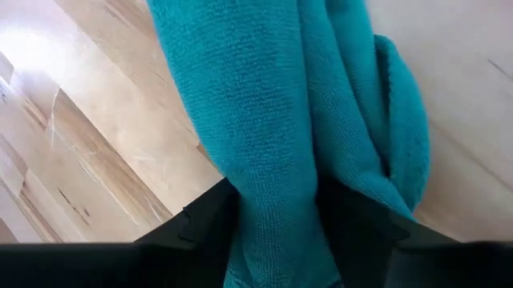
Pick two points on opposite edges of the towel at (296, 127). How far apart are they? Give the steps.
Physical size ≈ 7.8 cm
Opposite edges: (207, 152), (419, 95)
Size in the image = sqrt((419 - 207)^2 + (152 - 95)^2) = 220 px
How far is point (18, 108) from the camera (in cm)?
20.7
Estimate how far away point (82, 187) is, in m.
0.191
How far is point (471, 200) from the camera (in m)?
0.095
